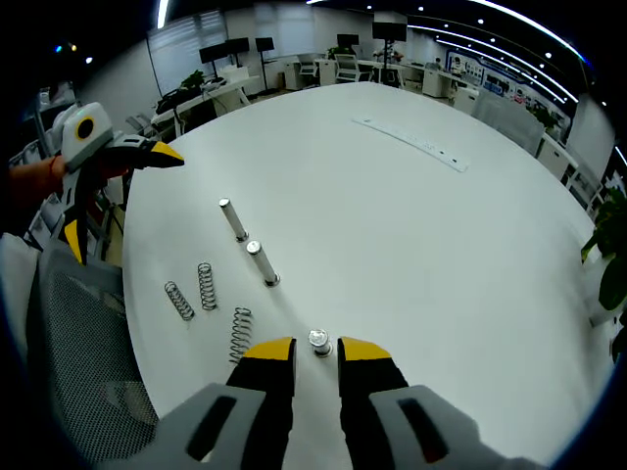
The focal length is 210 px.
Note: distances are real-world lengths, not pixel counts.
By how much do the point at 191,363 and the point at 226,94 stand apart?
9.452 ft

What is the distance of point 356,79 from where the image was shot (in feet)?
8.39

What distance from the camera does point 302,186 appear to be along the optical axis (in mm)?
290

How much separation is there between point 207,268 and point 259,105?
69.1 cm

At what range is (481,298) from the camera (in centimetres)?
16.7

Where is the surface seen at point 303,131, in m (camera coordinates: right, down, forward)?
(-0.032, -0.250, 0.417)

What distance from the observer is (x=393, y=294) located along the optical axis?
0.18 m

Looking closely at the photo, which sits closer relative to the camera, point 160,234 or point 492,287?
point 492,287

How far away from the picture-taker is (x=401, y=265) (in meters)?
0.20

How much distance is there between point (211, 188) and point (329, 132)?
272mm

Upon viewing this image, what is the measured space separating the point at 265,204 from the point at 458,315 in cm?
27.1

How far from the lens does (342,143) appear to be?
0.37 meters

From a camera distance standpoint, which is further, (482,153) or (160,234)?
(482,153)

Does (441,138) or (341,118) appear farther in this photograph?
(341,118)

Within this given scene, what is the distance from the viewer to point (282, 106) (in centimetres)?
58.1

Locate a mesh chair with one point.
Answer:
(88,372)

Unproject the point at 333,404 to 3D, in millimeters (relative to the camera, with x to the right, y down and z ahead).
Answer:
(13, 131, 129)

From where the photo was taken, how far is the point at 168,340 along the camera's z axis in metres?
0.16
